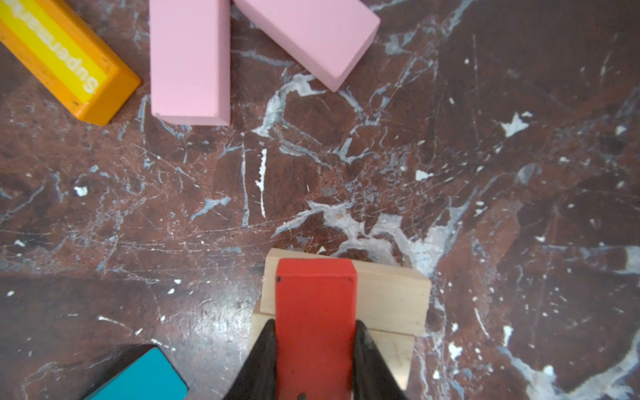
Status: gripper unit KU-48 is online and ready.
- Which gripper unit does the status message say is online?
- Unit KU-48
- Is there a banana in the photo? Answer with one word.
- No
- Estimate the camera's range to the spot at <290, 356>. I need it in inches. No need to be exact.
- Roughly 3 inches.
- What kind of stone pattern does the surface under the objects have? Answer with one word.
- Marbled
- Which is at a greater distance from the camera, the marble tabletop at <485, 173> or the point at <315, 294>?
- The marble tabletop is more distant.
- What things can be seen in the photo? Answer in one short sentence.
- There are two pink blocks, a yellow-orange block with lettering, a red block, pale wooden blocks, a teal block and dark gripper fingers on a marbled surface.
